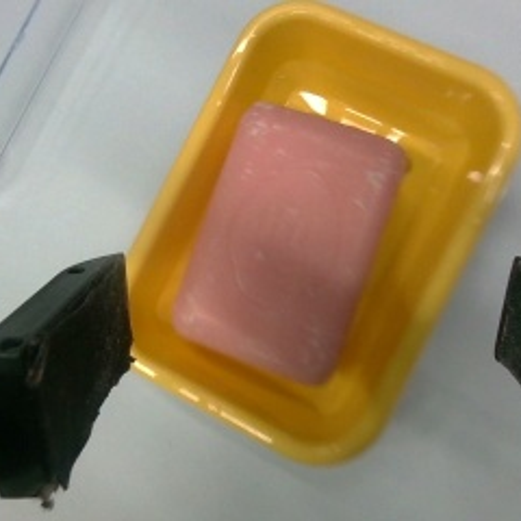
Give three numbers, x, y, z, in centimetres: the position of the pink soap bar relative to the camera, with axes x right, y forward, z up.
(1.4, 13.9, 2.6)
